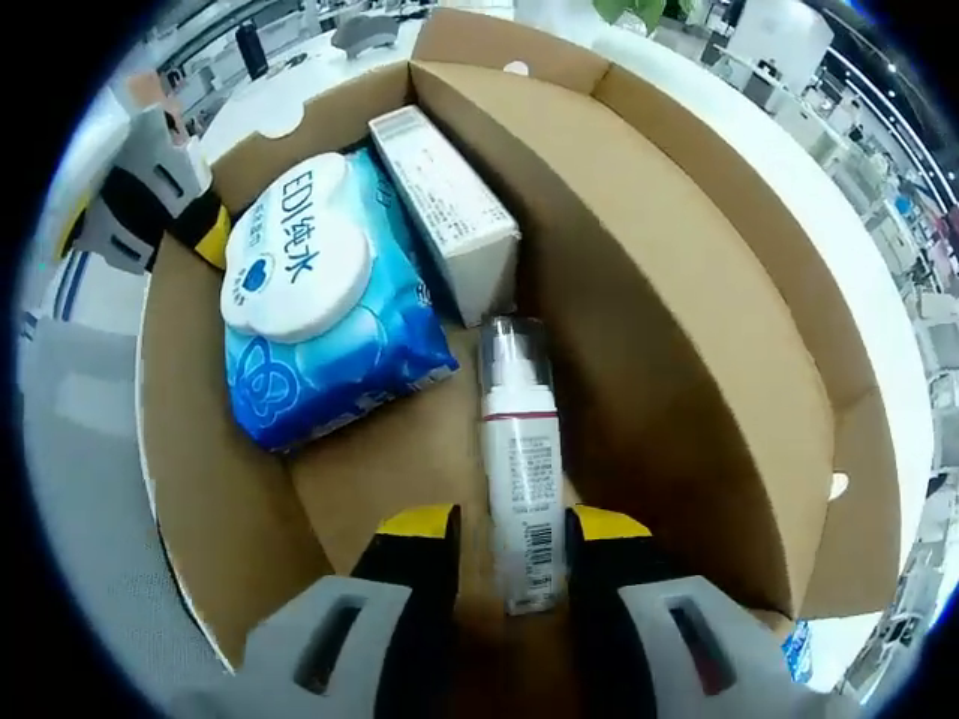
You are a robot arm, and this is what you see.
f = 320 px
Planning a pinch grasp on the bottle at (520, 423): how wide is it?
Answer: 2.4 cm
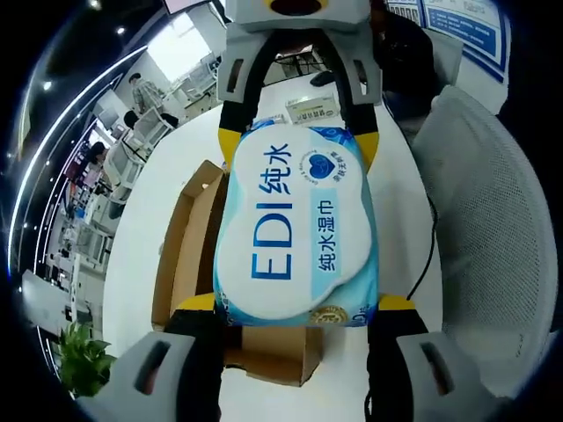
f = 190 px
Planning a pinch grasp on the wipes pack: how wide is it?
Answer: 7.8 cm
